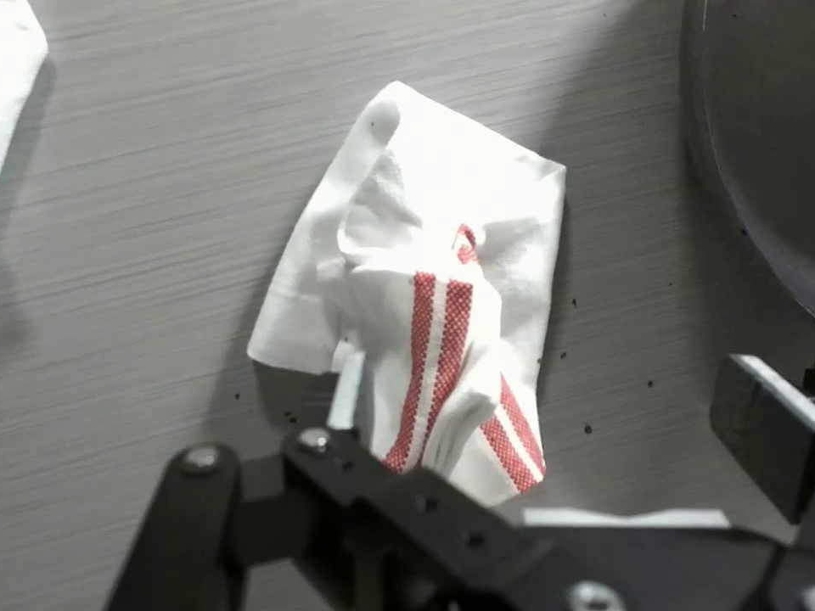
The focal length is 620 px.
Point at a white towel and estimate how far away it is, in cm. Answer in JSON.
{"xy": [413, 274], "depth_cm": 23.1}
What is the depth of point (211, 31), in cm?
27.8
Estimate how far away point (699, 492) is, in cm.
35.2
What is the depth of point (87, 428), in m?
0.304
